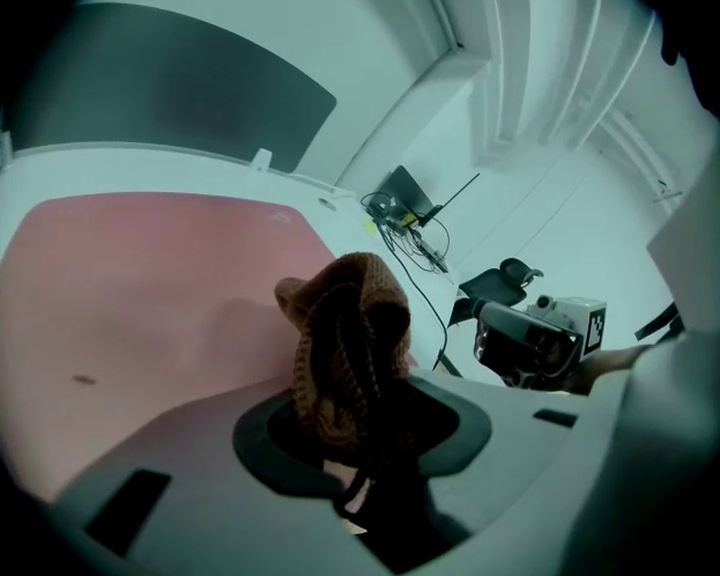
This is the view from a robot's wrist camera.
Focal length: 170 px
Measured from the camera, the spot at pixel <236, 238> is 19.1 centimetres away.
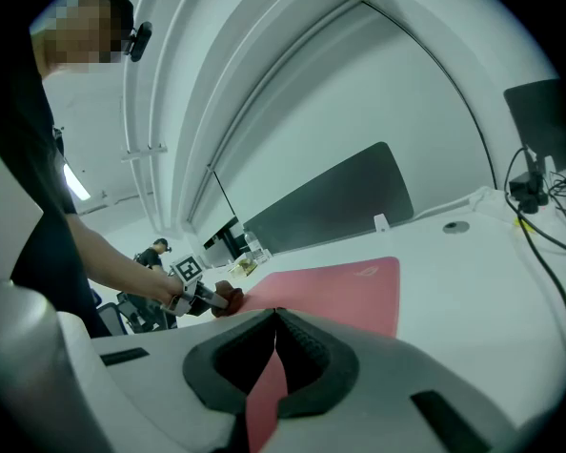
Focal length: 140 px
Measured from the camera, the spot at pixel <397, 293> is 18.0 centimetres away.
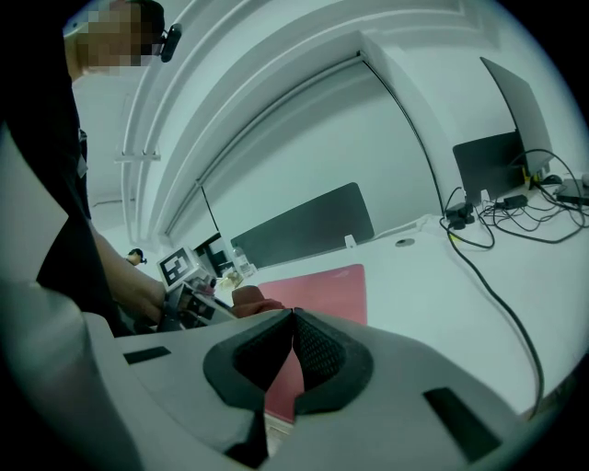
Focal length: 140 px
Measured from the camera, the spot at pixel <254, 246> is 79.1 centimetres away.
